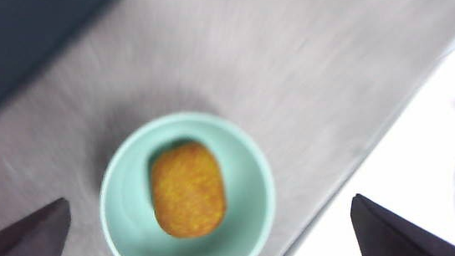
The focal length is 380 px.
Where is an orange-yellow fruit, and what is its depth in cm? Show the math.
Pixel: (188, 190)
Edge pixels: (182, 144), (193, 237)
Apparent size = √((193 - 182)² + (237 - 144)²) = 94 px
Physical size ≈ 7.0 cm
Distance from the camera = focal length · physical size / apparent size = 380 · 7.0 / 94 = 28.3 cm
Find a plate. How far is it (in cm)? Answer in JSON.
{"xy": [21, 6], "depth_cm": 32.2}
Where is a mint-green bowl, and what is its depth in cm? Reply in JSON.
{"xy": [126, 235], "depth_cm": 28.3}
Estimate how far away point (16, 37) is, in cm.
31.8
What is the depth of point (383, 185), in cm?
35.0
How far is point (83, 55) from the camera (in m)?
0.328
